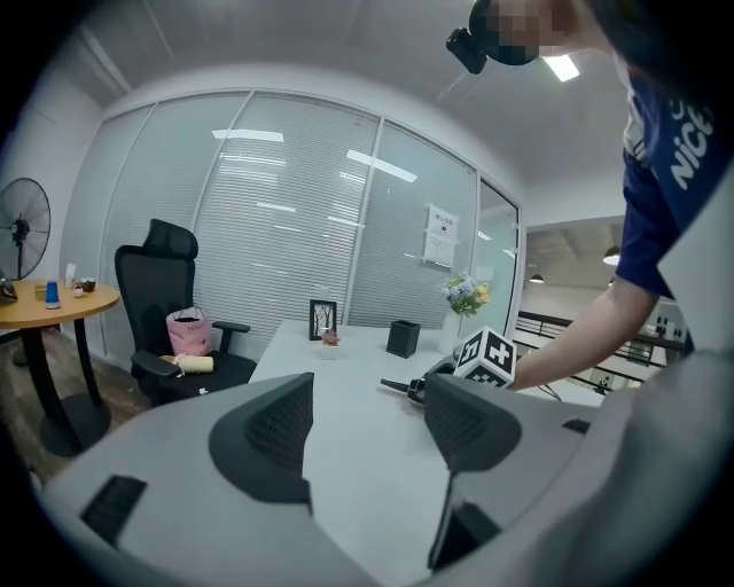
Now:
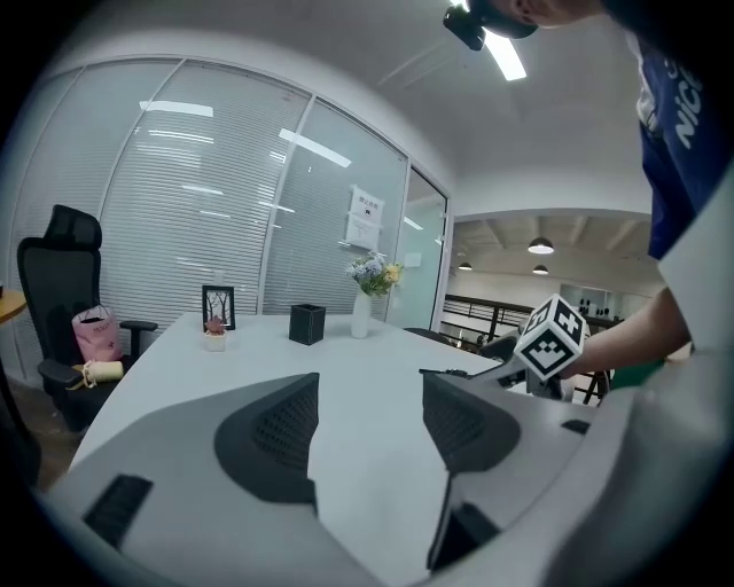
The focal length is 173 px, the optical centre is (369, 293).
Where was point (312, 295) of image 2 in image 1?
[396, 308]
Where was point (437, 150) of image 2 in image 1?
[502, 159]
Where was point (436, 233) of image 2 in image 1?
[508, 245]
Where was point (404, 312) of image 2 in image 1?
[475, 328]
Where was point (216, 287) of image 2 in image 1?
[320, 301]
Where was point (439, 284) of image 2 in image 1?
[513, 300]
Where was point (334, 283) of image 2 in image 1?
[415, 298]
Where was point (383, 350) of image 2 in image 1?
hidden
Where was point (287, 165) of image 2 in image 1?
[368, 188]
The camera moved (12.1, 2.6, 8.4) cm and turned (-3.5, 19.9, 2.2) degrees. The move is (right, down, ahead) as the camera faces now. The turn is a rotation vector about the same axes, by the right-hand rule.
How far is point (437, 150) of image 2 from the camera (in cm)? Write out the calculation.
Match in image 1: (502, 159)
Lens distortion: too large to triangulate
Depth by eye ≈ 184.6 cm
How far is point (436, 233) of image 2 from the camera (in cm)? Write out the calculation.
Match in image 1: (508, 245)
Lens distortion: too large to triangulate
Depth by eye ≈ 212.6 cm
